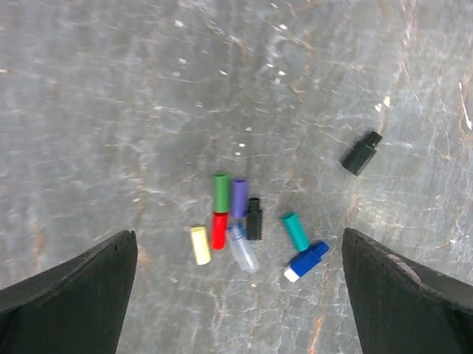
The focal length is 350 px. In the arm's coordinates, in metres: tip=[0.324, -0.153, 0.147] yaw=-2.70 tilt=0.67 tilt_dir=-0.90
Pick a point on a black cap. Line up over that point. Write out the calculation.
Black cap: at (255, 209)
Spot straight below the gripper: (269, 176)
Gap right in the image ≈ -0.010 m
Gap up in the image ≈ -0.025 m
Image right, in the arm's axes = (cos(yaw), sin(yaw)) = (cos(-2.70), sin(-2.70)) = (-0.904, -0.427)
Image up, in the arm's axes = (-sin(yaw), cos(yaw)) = (0.427, -0.904)
Move = gap right × image right + gap up × image up = -0.010 × (-0.904, -0.427) + (-0.025) × (0.427, -0.904) = (-0.002, 0.027) m
Goal = tip + move = (0.324, -0.153) + (-0.002, 0.027) = (0.322, -0.126) m
Distance to move = √((-0.002)² + 0.027²) = 0.027 m
Lined up before moving (within 0.02 m)? 0.027 ≥ 0.02, so no
